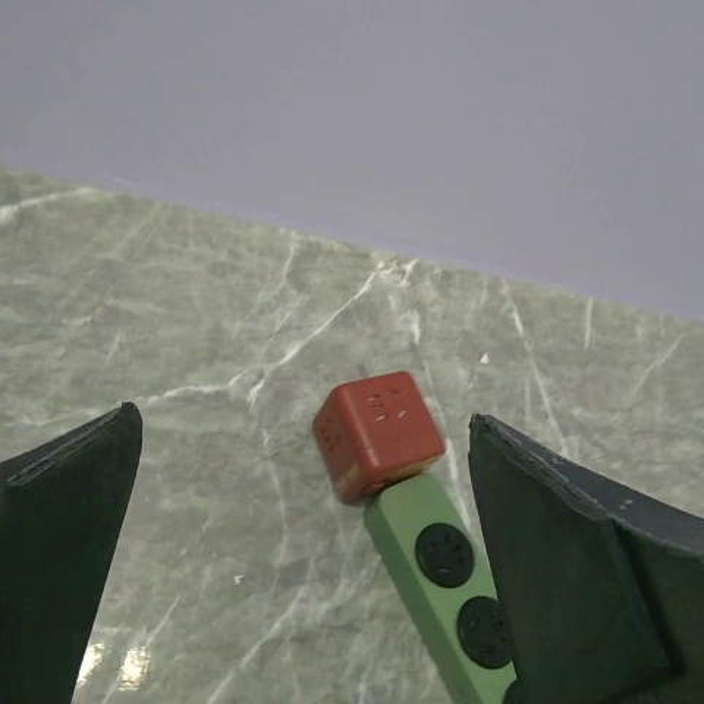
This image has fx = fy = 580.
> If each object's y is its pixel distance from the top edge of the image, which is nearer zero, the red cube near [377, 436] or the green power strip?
the red cube
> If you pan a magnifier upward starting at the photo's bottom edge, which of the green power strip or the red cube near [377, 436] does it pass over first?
the green power strip
